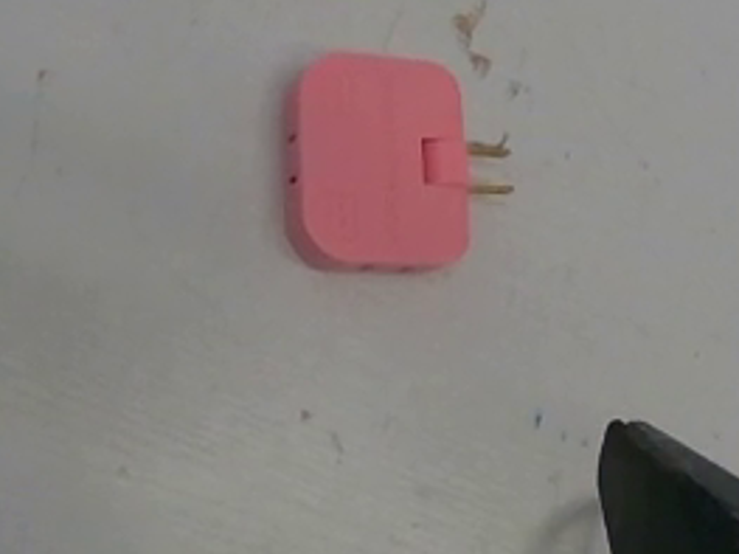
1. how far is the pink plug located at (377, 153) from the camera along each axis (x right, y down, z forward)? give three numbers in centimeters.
(1.0, -3.2, 32.8)
